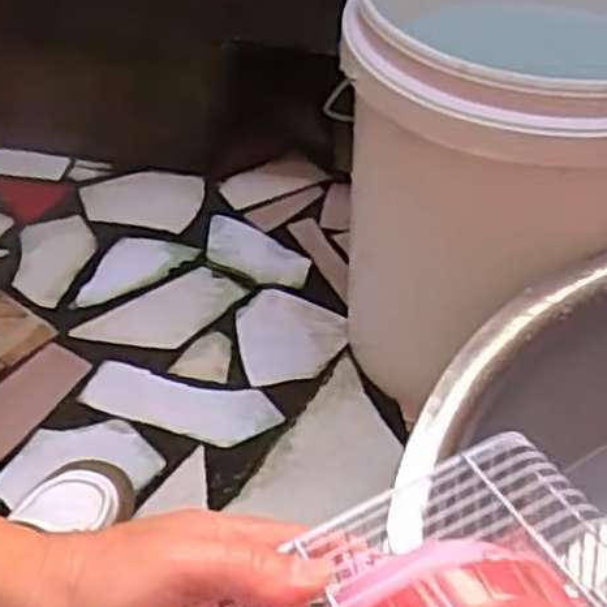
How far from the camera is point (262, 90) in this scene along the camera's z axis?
44.37 inches

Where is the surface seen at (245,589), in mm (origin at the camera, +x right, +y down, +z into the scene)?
(-22, 108, 317)

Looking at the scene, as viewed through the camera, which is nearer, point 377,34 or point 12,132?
point 377,34

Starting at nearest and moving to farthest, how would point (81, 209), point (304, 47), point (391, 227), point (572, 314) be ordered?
point (572, 314) → point (391, 227) → point (304, 47) → point (81, 209)

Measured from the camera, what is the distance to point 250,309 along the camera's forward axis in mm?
1001

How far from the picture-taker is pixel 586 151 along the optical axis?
2.088 ft

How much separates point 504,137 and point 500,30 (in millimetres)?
278

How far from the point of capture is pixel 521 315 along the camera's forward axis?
2.125 feet

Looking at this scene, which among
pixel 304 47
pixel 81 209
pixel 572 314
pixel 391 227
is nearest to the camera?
pixel 572 314

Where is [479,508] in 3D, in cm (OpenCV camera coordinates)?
(7.9, 9.3, 38.8)

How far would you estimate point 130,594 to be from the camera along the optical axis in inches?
12.32

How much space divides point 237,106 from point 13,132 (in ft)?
1.089

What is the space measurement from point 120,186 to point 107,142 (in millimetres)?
87

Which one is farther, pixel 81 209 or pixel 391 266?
pixel 81 209

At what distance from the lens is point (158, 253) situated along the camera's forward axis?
1.063 m

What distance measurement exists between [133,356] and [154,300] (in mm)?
92

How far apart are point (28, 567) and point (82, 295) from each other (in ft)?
2.345

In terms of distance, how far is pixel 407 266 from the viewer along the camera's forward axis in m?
0.868

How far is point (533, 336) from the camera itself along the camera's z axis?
2.165 ft

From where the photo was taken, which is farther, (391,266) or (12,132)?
(12,132)

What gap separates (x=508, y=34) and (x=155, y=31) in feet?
1.340

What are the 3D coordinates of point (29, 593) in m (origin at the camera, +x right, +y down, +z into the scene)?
(-0.104, 0.109, 0.311)

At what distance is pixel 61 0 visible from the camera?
1.043m
